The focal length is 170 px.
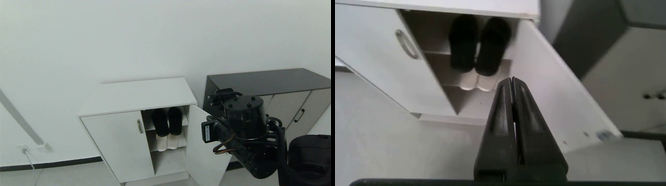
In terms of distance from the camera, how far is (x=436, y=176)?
81.5cm

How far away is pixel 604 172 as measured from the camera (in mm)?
871

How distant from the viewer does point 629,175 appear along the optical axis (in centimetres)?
87.4

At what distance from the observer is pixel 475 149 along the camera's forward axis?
0.869 m
